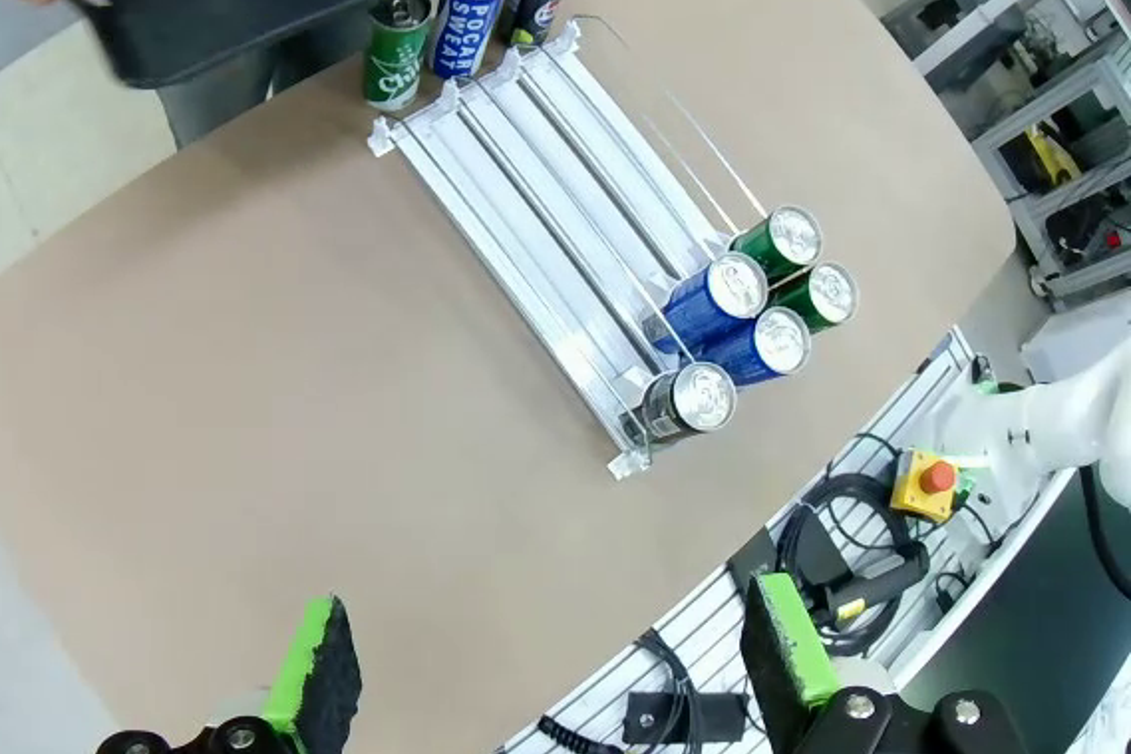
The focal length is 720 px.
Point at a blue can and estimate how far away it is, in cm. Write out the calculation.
Pixel: (726, 295)
Edges: (689, 279), (724, 332)
Size in pixels = √((724 - 689)² + (332 - 279)²) = 64 px
Actual size ≈ 5.0 cm
Distance = focal length × actual size / size in pixels = 720 × 5.0 / 64 = 56.2 cm
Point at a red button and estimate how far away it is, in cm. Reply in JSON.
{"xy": [939, 476], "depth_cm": 75.7}
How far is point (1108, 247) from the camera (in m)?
1.78
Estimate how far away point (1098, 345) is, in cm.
161.2
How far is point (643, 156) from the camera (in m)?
0.67
